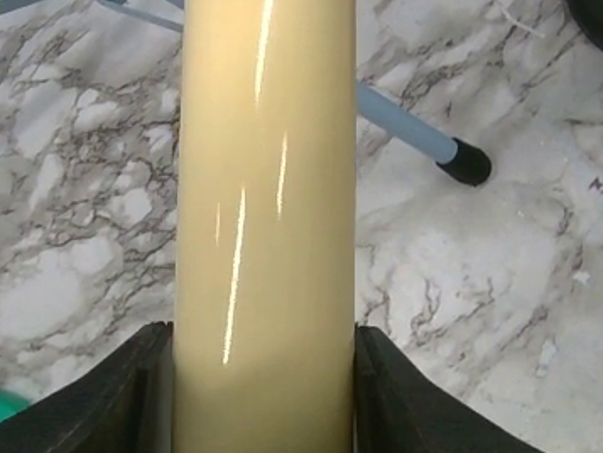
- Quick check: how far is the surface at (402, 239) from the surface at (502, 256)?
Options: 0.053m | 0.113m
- 0.053m
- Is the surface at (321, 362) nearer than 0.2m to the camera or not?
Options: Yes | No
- Yes
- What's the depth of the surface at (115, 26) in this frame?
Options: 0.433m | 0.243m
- 0.433m
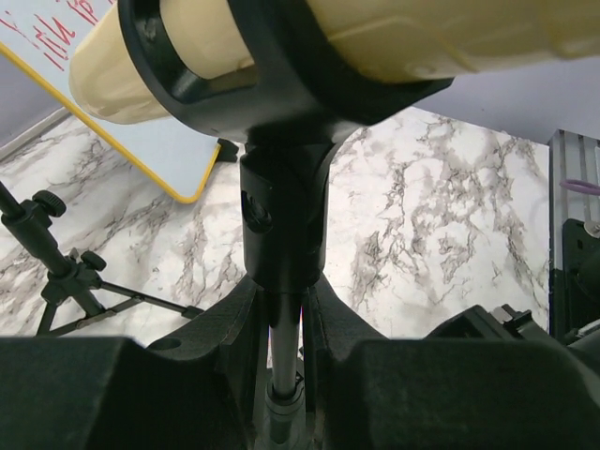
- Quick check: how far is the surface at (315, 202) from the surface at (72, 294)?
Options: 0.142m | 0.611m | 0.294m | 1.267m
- 0.294m
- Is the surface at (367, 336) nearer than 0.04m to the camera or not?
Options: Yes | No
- No
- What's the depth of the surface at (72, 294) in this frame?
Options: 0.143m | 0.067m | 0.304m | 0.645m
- 0.304m
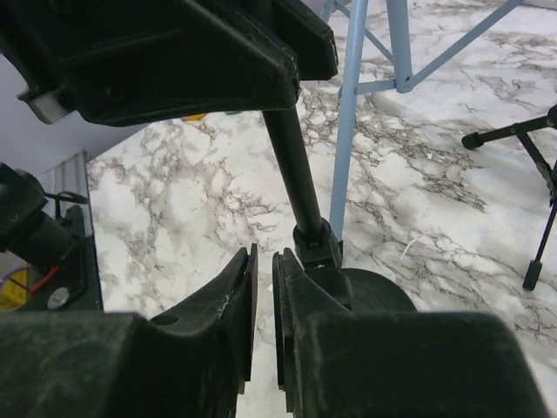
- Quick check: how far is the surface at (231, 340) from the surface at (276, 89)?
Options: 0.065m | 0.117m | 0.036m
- 0.065m
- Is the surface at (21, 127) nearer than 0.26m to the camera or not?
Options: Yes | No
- No
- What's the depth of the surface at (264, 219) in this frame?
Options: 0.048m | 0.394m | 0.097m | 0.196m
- 0.394m
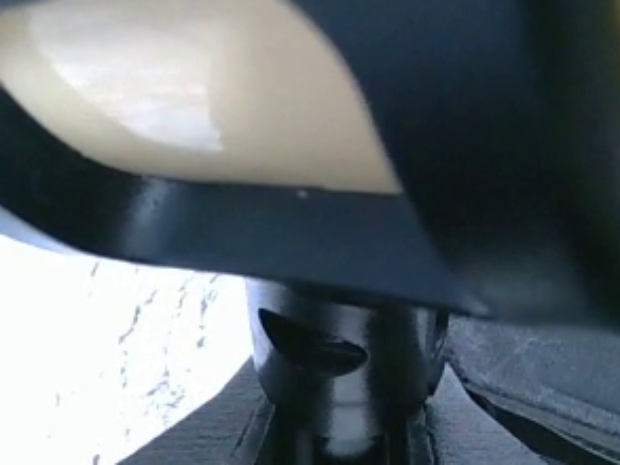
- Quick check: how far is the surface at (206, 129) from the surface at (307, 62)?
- 0.014m
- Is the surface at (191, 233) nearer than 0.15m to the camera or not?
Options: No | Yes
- Yes
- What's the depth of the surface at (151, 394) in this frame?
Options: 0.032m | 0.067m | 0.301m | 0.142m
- 0.301m
